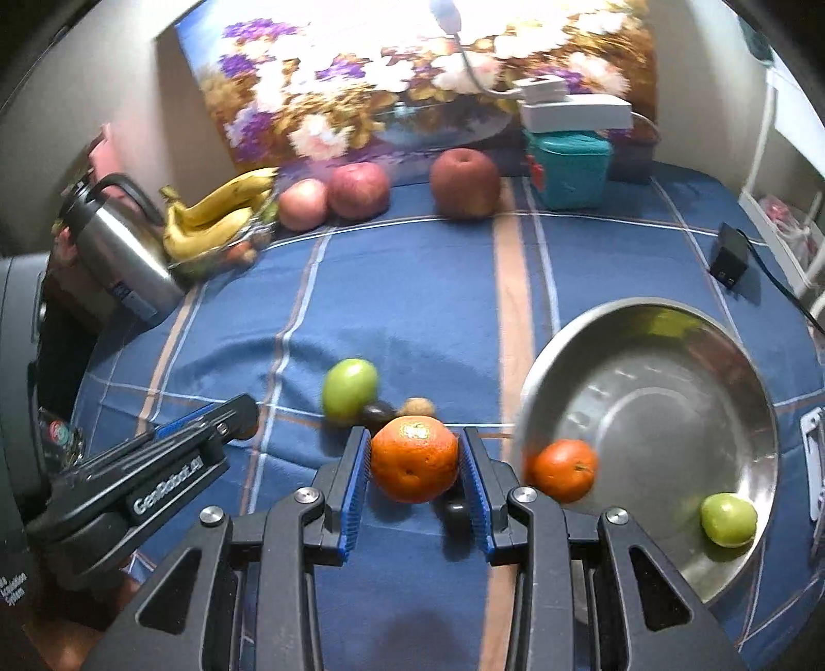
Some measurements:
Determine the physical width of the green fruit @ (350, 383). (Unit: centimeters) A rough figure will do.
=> About 4 cm, judging by the image.
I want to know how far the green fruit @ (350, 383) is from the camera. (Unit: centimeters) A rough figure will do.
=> Close to 22 cm.
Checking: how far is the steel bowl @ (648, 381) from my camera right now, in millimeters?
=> The depth is 195 mm.
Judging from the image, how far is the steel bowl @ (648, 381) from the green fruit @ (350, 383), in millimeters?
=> Straight line: 228 mm.
